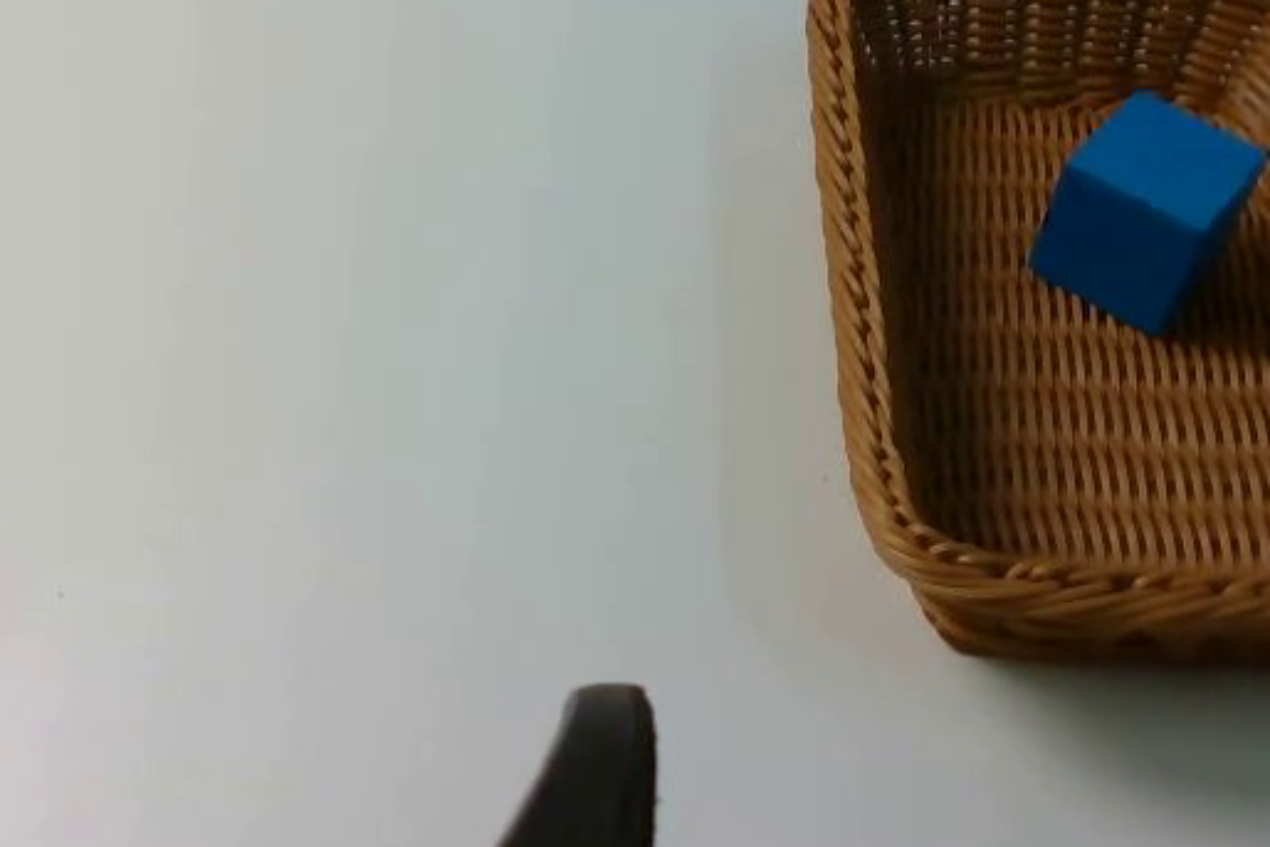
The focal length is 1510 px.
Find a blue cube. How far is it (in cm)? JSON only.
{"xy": [1152, 191], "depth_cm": 49.1}
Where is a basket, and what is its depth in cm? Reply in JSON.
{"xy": [1088, 487], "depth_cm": 47.7}
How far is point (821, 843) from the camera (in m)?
0.409
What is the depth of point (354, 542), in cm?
46.7
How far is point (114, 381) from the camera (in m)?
0.505
